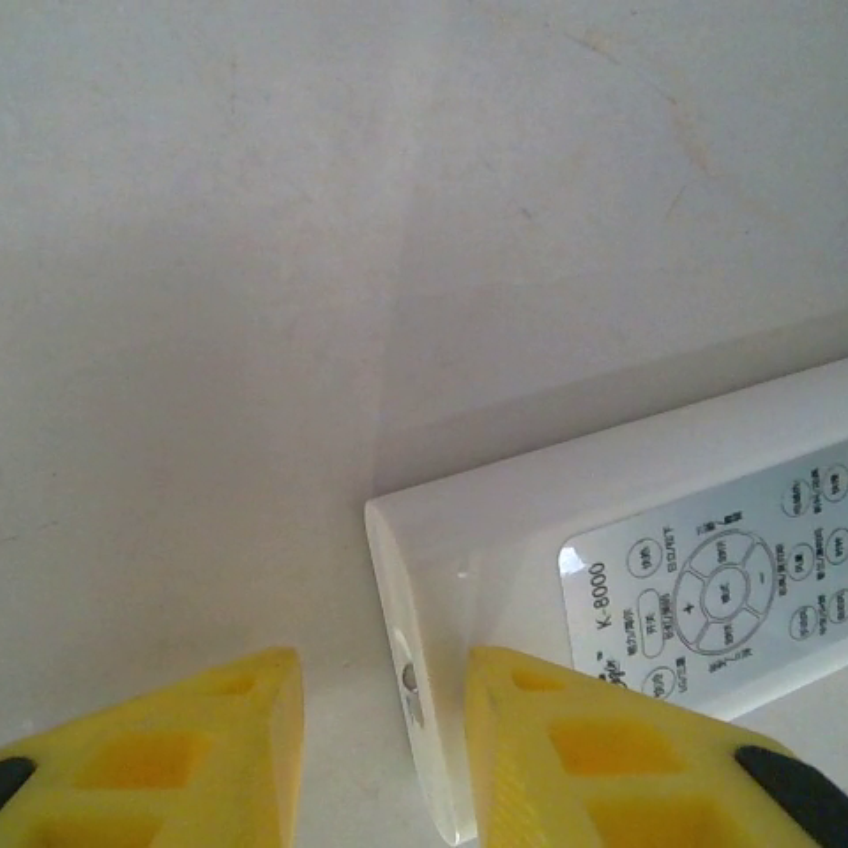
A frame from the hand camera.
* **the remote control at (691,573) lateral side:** right
